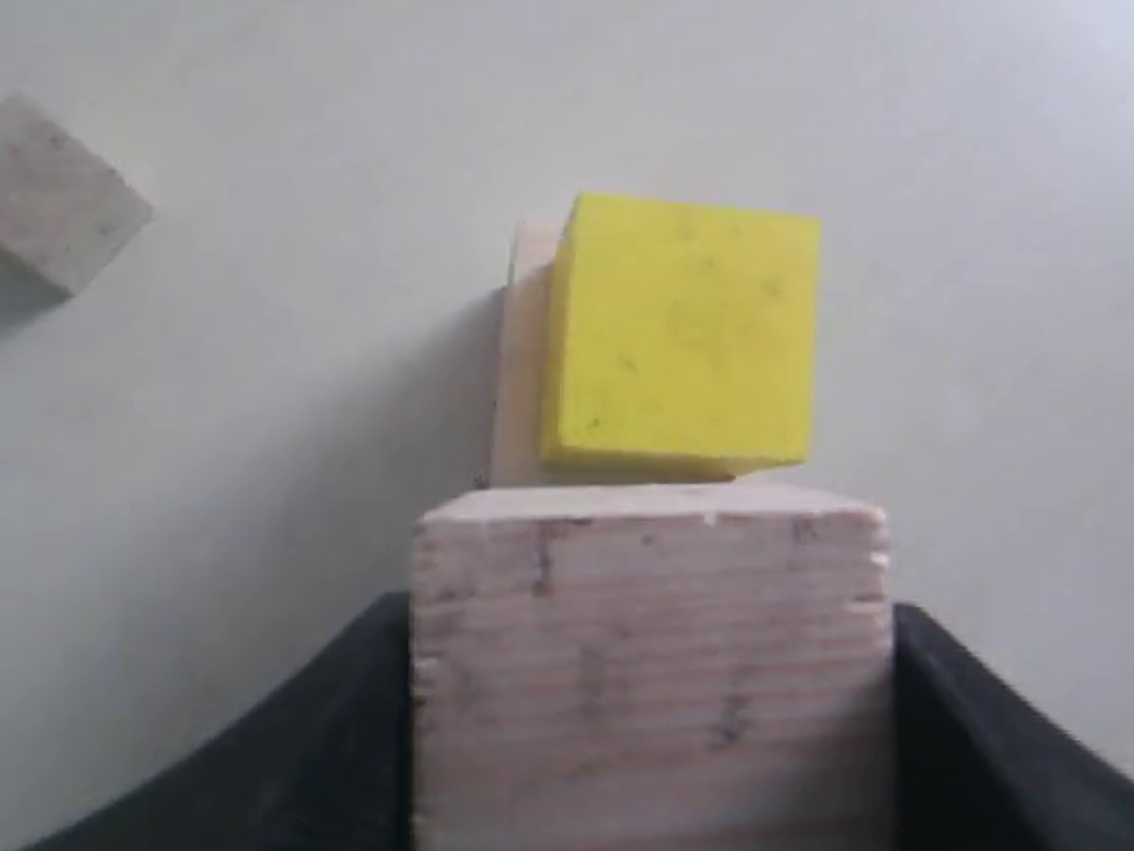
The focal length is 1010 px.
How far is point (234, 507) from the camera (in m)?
0.344
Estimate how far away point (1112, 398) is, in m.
0.415
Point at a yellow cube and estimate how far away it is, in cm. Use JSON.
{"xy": [679, 376], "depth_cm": 23.5}
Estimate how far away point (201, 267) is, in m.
0.352
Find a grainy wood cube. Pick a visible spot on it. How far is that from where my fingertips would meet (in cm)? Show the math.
Where the fingertips would meet: at (664, 672), depth ≈ 12.0 cm
Grainy wood cube: at (651, 665), depth ≈ 9.9 cm
Forward = object depth − fingertip depth = 9.9 − 12.0 = -2.1 cm
Right of the fingertips ≈ -0.2 cm
Down from the fingertips ≈ -0.6 cm
Straight-line distance = √(forward² + right² + down²) = √((-2.1)² + (-0.2)² + (-0.6)²) = 2.2 cm
